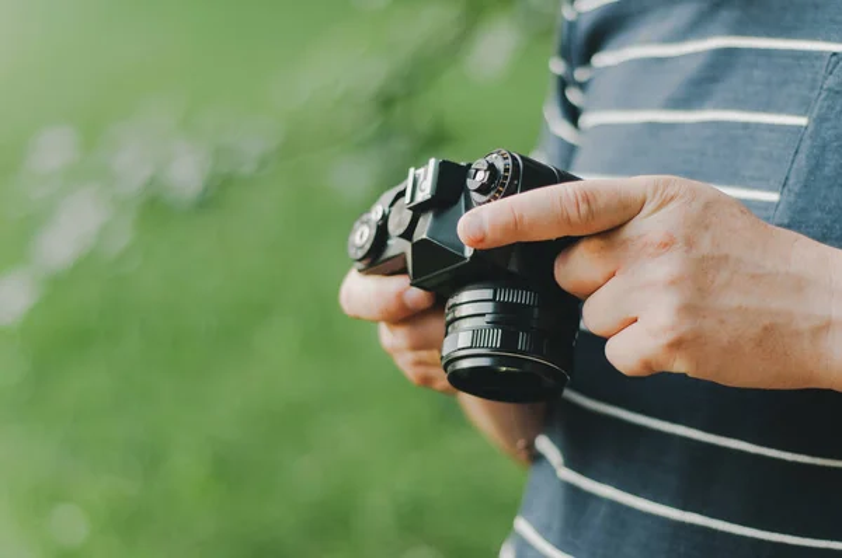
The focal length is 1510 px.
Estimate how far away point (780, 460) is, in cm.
68.3
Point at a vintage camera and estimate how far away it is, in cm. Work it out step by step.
Location: (477, 283)
Endpoints: (413, 168), (550, 396)
Size in the image = √((550 − 413)² + (396 − 168)²) = 266 px
Real size ≈ 12.6 cm
Distance = focal length × real size ÷ size in the image = 1510 × 12.6 ÷ 266 = 71.5 cm
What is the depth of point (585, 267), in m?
0.67
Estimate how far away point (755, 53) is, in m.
0.71
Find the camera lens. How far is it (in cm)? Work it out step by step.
Location: (507, 342)
Endpoints: (446, 324), (571, 361)
Size in the image = √((571 − 446)² + (361 − 324)²) = 130 px
Real size ≈ 6.1 cm
Distance = focal length × real size ÷ size in the image = 1510 × 6.1 ÷ 130 = 70.9 cm
